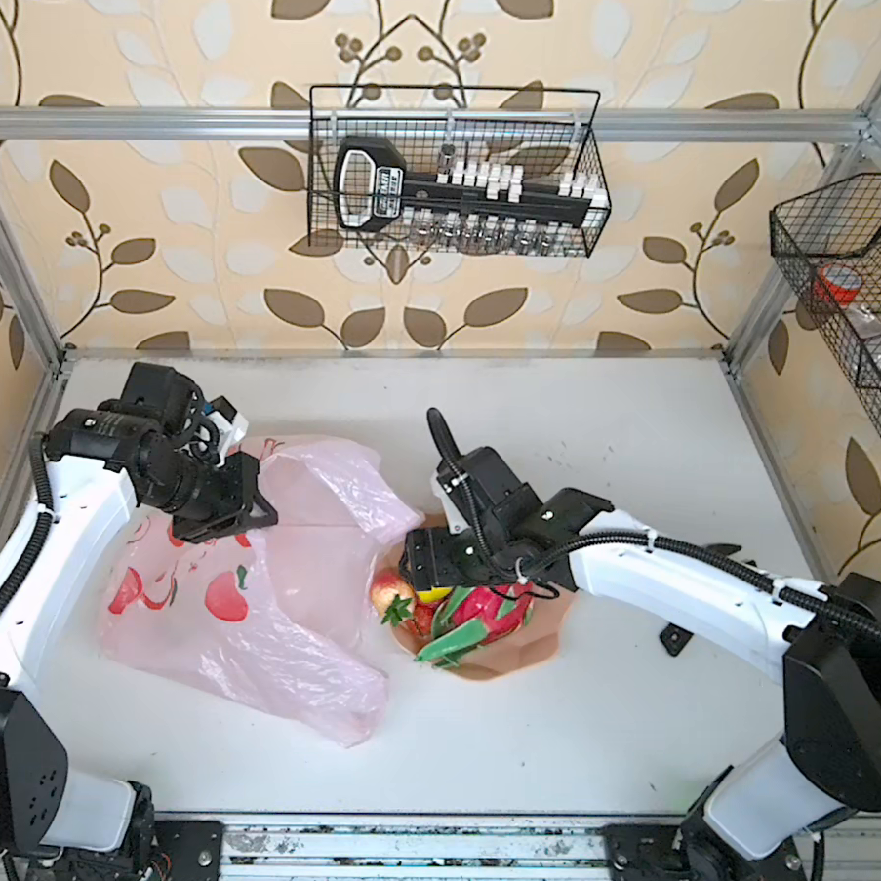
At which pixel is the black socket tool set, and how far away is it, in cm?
(461, 201), 85.7 cm
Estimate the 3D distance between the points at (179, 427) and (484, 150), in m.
0.580
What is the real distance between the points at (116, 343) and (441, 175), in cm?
68.4
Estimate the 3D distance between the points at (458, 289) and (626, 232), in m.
0.263
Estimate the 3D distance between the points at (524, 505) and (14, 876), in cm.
64.5
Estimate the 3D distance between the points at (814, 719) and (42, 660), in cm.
49.3
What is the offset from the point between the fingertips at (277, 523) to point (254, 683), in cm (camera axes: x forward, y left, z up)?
-2.9, 2.2, -16.4
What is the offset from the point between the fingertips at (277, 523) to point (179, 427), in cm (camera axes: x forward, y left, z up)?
-11.7, 8.0, 10.5
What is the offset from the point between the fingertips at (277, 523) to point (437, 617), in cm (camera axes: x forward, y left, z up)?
8.4, -18.5, -12.4
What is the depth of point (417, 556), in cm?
78.3
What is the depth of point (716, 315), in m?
1.202
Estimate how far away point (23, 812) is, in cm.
43.3
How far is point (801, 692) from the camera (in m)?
0.449
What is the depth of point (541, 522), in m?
0.627
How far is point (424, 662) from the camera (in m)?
0.827
